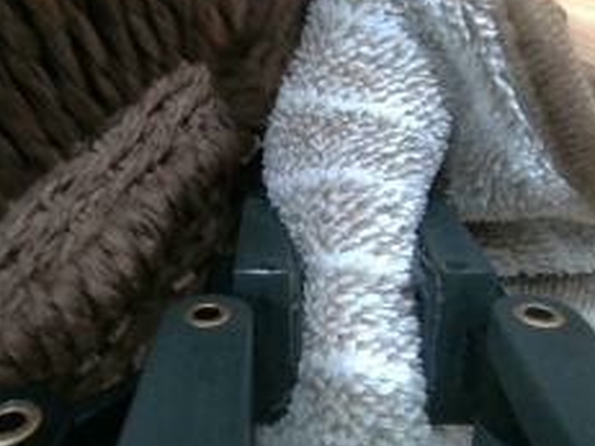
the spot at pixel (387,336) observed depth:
7.9 cm.
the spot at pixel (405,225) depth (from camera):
8.3 cm.
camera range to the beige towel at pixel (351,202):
8.1 cm.
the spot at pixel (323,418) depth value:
7.8 cm.
